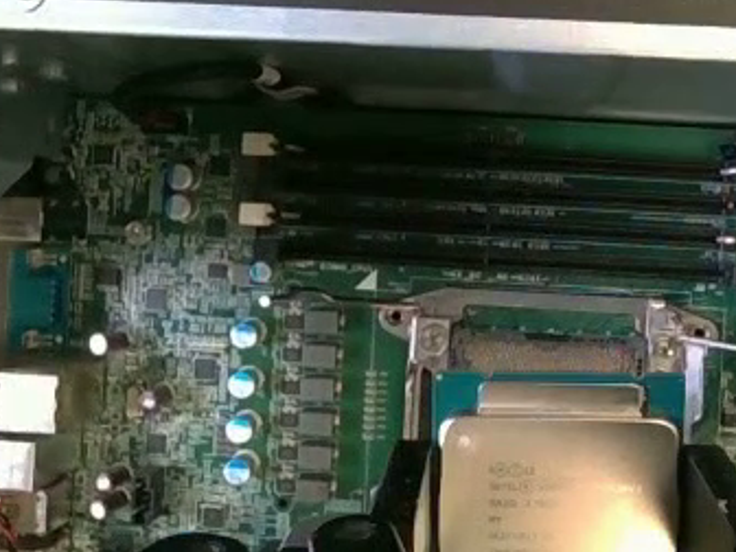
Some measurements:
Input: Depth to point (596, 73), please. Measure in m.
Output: 0.196 m
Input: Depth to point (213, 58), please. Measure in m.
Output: 0.225 m
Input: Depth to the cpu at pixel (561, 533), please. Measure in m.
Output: 0.139 m
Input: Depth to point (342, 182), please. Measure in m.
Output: 0.272 m
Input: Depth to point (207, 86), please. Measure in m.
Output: 0.258 m
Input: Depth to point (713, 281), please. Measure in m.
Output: 0.253 m
